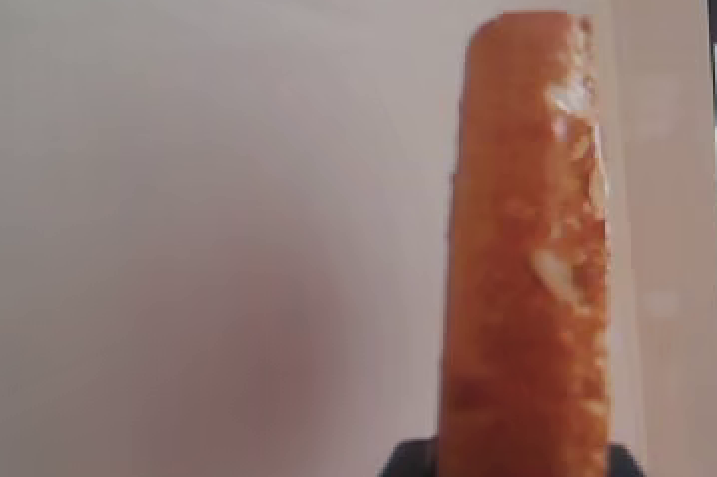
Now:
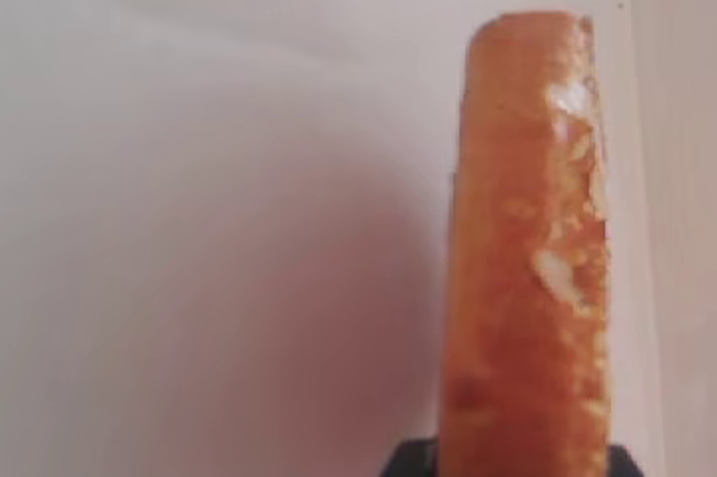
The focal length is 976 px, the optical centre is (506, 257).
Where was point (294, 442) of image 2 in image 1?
[317, 362]
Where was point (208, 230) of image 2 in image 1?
[242, 170]
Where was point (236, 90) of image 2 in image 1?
[264, 47]
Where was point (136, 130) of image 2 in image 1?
[182, 80]
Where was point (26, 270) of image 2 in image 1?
[94, 198]
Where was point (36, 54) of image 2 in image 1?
[100, 11]
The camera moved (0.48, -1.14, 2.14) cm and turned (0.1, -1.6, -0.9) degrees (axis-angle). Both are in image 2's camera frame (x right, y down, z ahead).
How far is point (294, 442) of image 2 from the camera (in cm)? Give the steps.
Same point in image 1: (317, 362)
Lens distortion: small
With the camera's turn undone = (317, 362) rotated by (-0.1, 1.6, 0.9) degrees = (343, 360)
Shift in y = 360 - 442 = -82 px
Pixels from centre = 360 - 257 = 103 px
Depth = (focal length * move down - pixels from centre * move ahead) / shift = (976 * (-1.14) - 103 * 2.14) / (-82) = (-1112.64 - 220.42) / (-82) = -1333.06 / (-82) = 16.3 cm
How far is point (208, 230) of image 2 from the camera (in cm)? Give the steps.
Same point in image 1: (242, 170)
Lens distortion: small
With the camera's turn undone = (242, 170) rotated by (-0.1, 1.6, 0.9) degrees = (272, 168)
Shift in x = 272 - 208 = 64 px
Pixels from centre = 272 - 506 = -234 px
Depth = (focal length * move right - pixels from centre * move ahead) / shift = (976 * 0.48 - (-234) * 2.14) / 64 = (468.48 - (-500.76)) / 64 = 969.24 / 64 = 15.1 cm
